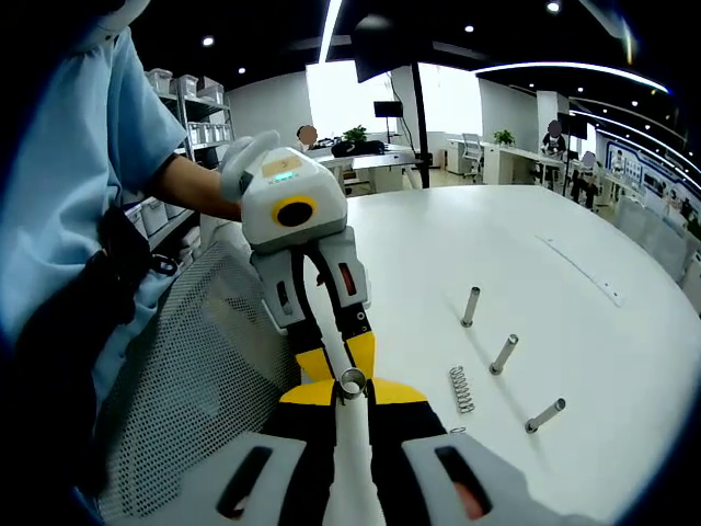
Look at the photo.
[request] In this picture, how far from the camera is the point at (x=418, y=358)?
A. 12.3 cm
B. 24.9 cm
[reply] B.
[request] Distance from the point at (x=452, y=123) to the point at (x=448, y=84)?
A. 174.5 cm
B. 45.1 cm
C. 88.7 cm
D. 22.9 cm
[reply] C.
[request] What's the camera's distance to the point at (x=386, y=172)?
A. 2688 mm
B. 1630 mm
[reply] A.
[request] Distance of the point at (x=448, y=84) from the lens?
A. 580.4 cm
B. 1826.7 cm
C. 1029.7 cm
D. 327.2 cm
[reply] D.
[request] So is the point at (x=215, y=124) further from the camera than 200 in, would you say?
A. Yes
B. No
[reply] B.
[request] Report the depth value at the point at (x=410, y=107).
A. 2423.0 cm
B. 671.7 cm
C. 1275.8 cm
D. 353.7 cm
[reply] D.
